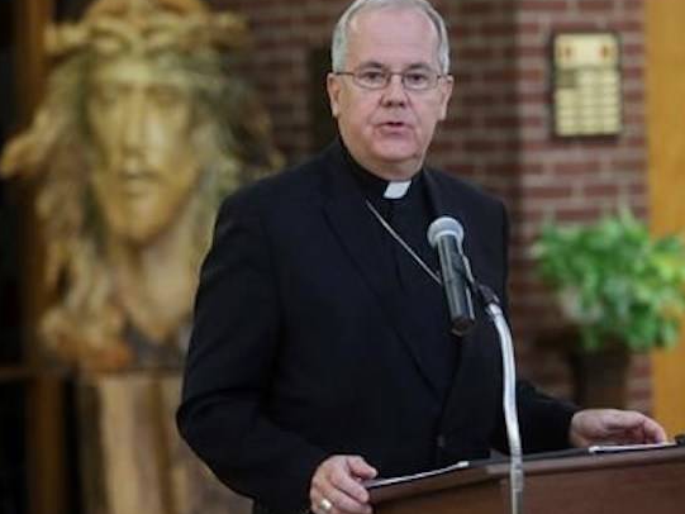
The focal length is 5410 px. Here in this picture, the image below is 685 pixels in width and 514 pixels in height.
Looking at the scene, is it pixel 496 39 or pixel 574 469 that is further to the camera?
pixel 496 39

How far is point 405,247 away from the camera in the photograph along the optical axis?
9.36 m

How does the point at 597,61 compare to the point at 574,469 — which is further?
the point at 597,61

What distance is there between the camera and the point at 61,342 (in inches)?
722

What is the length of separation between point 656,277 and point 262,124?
1720 mm

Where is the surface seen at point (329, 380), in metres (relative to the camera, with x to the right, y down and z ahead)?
(-0.02, 0.21, 9.10)

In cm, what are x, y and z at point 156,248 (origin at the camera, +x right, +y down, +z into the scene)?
(-63, -3, 1836)

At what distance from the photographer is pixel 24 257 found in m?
19.6

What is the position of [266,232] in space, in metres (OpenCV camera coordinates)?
(-0.13, -0.04, 9.21)

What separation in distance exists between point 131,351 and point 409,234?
354 inches

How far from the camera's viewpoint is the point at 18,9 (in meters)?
19.6

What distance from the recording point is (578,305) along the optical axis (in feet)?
59.9

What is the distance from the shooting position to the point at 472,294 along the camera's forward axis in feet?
28.8

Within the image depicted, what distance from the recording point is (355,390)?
359 inches

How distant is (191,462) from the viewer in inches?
711

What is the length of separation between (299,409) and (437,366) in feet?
0.84

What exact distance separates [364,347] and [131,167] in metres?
9.02

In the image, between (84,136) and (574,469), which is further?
(84,136)

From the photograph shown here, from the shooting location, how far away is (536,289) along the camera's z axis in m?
18.7

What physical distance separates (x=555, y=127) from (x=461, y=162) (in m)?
0.43

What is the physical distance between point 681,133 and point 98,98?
7.90 feet
